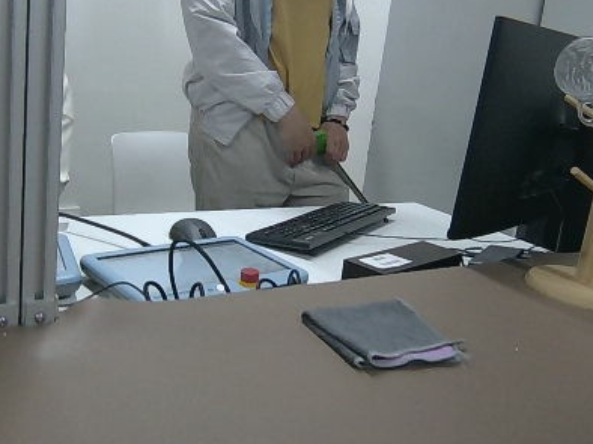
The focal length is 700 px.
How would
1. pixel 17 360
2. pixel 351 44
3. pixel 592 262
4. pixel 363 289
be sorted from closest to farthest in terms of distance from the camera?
1. pixel 17 360
2. pixel 363 289
3. pixel 592 262
4. pixel 351 44

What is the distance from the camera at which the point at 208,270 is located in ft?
3.478

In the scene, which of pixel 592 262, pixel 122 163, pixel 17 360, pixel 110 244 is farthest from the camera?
pixel 122 163

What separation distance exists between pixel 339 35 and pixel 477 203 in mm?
959

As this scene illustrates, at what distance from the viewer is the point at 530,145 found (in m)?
1.106

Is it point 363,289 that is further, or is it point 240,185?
point 240,185

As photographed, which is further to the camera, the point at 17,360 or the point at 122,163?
the point at 122,163

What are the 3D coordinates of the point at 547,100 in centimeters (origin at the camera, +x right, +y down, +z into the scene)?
(39.4, -19.2, 111.1)

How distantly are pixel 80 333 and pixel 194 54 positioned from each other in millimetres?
1199

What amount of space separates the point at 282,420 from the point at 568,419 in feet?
0.799

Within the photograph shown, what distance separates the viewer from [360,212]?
5.191 feet

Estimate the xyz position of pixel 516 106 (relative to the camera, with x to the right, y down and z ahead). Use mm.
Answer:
(322, -169, 1030)

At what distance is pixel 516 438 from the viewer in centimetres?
54.6

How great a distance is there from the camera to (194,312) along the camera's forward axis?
27.94 inches

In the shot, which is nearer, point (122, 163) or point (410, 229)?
point (410, 229)

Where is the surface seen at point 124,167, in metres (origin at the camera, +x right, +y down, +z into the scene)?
(-0.551, -0.173, 2.231)

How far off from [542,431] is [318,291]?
0.322 meters

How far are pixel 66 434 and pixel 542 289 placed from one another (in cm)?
65.1

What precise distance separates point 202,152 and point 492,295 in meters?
1.082

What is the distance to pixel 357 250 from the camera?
54.25 inches

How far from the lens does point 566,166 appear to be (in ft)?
3.862

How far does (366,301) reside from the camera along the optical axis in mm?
800

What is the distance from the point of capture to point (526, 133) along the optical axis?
3.556 ft
